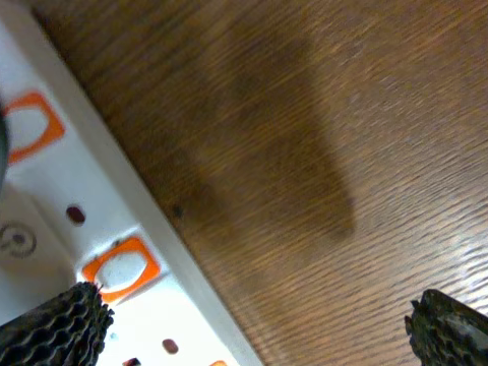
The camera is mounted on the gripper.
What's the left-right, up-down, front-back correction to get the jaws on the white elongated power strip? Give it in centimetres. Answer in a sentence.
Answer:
From the current fingertip position, the white elongated power strip is reached by moving 6.5 cm left, 1.5 cm up and 0.5 cm forward.
